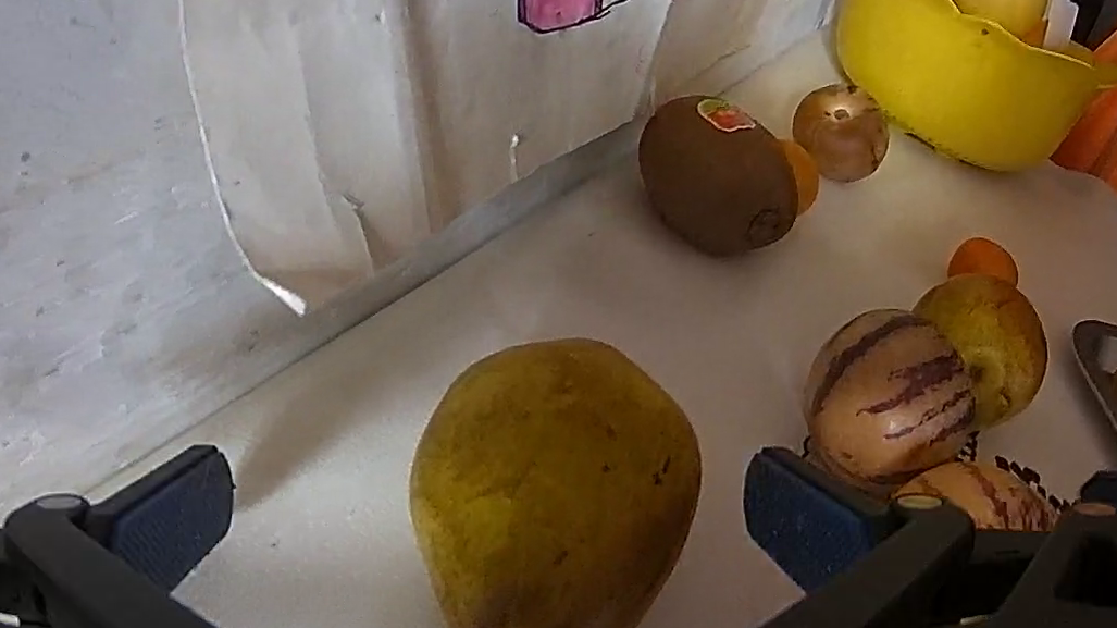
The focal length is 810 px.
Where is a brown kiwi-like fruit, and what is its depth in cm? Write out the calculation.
Position in the image: (719, 179)
Edges: (688, 97), (746, 251)
Span in pixels = √((746 − 688)² + (251 − 97)²) = 165 px
Physical span ≈ 5.8 cm
Depth = focal length × physical span / span in pixels = 810 × 5.8 / 165 = 28.5 cm
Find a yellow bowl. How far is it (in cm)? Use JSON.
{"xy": [991, 100], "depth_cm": 38.7}
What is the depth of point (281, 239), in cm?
13.4
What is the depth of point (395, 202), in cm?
16.1
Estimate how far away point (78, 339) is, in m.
0.137
